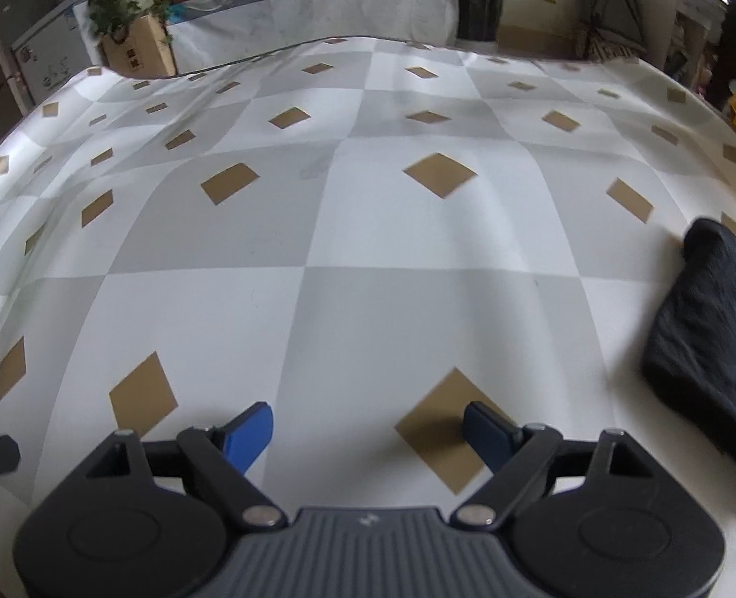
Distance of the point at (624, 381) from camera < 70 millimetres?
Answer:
no
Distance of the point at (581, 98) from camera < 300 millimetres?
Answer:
no
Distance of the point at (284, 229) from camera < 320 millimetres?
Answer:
yes
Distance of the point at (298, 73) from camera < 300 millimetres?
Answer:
no
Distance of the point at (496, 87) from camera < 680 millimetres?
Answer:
yes
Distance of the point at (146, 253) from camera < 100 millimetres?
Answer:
no
